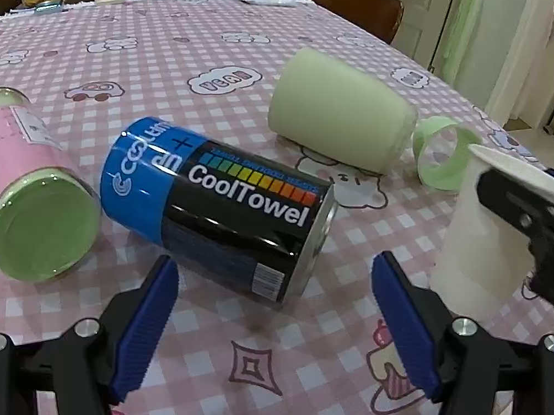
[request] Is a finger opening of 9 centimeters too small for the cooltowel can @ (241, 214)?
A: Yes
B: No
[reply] B: No
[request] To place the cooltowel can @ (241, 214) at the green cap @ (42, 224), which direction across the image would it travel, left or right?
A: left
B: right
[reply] A: left
